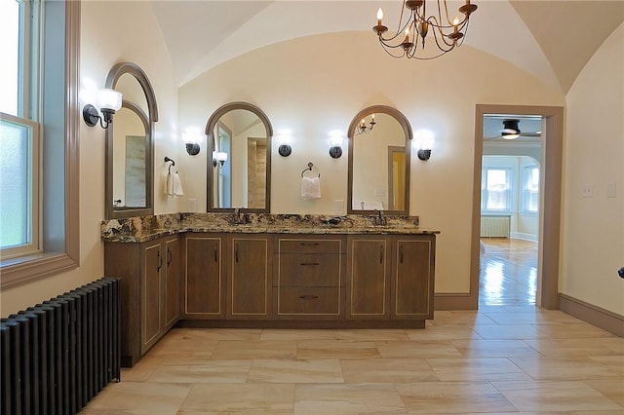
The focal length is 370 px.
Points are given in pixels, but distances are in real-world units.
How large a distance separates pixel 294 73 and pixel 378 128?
1.06 metres

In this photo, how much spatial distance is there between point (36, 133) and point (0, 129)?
0.23 m

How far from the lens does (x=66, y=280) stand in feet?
7.07

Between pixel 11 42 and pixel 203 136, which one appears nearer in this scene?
pixel 11 42

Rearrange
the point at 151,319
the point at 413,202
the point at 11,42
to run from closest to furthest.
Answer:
the point at 11,42, the point at 151,319, the point at 413,202

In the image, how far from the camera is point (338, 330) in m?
3.39

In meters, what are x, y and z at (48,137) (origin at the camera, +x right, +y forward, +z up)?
(-1.53, 2.12, 0.40)

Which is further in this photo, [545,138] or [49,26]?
[545,138]

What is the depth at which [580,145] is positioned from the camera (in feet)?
12.6

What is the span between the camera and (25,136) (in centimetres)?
204

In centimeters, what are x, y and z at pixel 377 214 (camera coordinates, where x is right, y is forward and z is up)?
(70, 389, -8)

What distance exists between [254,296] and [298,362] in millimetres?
853

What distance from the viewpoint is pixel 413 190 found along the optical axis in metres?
3.94

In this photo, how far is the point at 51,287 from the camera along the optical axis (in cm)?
203

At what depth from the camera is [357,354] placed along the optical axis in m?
2.86

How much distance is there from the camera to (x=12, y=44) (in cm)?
196

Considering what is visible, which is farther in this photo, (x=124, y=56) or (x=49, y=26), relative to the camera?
(x=124, y=56)

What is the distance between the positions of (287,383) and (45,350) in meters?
1.36

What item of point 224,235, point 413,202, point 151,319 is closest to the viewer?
point 151,319

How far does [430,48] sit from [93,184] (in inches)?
137

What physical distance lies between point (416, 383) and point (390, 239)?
1.30m

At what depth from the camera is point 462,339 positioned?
317 centimetres

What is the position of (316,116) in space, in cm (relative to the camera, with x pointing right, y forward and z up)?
(5, 389, 97)
